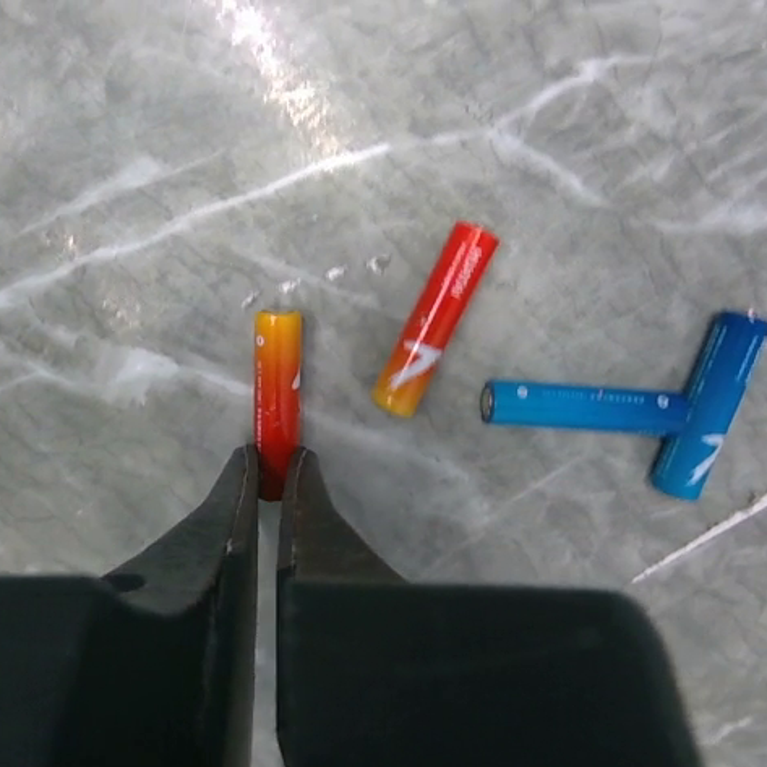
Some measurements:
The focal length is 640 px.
Q: how long is the thing, the red-orange battery at column 401, row 388
Tell me briefly.
A: About 1.7 in, I think.
